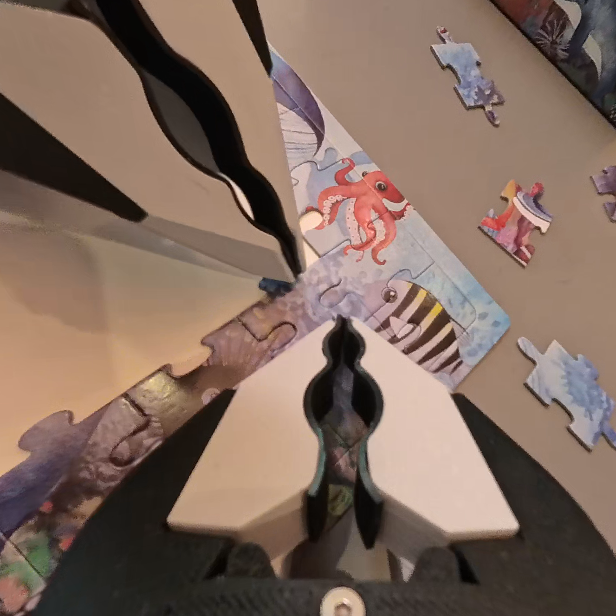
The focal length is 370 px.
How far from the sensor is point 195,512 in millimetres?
65

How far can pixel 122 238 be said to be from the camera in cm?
15.4

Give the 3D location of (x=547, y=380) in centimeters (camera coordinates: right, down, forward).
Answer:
(12.0, 3.7, 17.1)

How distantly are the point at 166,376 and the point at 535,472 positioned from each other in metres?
0.118

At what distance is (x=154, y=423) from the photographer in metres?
0.129

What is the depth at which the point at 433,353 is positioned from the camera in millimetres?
163

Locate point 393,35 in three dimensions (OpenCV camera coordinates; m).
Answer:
(0.054, -0.159, 0.242)

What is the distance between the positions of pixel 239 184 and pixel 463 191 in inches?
5.27

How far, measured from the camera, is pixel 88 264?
0.147 m

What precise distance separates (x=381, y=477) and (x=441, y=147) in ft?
0.661

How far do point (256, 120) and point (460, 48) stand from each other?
0.674ft

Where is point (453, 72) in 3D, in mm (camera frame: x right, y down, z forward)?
(93, -143, 244)

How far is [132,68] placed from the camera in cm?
9.8

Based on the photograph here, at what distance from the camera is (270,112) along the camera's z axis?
0.409 feet

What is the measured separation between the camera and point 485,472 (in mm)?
67

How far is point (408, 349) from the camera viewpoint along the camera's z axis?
16.2 centimetres
